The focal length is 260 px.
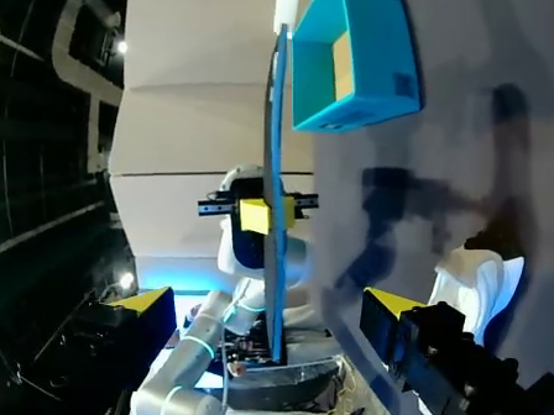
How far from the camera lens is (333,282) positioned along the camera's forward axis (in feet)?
2.647

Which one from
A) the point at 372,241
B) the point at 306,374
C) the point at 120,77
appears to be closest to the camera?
the point at 372,241

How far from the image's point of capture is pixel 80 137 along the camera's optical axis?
397.6cm

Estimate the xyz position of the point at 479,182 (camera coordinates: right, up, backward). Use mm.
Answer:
(282, 32, -281)

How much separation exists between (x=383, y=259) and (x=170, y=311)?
0.515 metres

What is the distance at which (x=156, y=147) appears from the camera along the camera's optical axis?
1569mm

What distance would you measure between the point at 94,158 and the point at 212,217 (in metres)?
4.475

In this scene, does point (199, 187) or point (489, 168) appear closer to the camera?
point (489, 168)

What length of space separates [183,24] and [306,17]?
142.1cm

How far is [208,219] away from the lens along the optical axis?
5.999 ft

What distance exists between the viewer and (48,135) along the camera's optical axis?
3.041 m

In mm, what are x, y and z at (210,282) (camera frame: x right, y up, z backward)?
(-542, -622, -2045)

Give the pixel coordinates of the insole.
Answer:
(276, 167)

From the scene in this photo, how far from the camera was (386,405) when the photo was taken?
17.23 inches

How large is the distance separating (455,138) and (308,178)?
1.447m

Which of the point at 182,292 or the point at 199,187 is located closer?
the point at 199,187

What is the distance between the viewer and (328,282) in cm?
84.9

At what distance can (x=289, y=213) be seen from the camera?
0.218 metres
